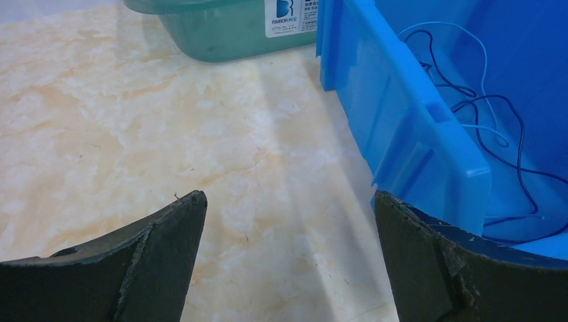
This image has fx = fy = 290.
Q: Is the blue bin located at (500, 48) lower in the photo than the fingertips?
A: no
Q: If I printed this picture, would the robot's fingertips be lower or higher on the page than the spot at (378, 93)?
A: lower
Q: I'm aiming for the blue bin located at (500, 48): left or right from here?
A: right
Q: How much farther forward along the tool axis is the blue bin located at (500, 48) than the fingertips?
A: approx. 14.1cm
